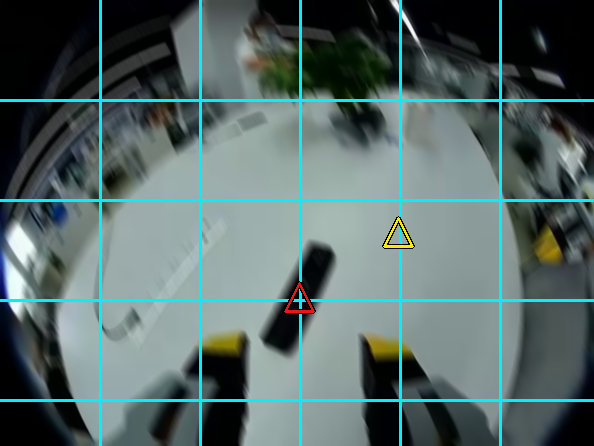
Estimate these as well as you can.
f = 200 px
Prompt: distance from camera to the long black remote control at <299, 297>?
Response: Roughly 23.2 centimeters

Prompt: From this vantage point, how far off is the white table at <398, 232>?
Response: Roughly 28.9 centimeters

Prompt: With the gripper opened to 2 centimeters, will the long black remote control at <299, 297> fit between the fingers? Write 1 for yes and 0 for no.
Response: 0

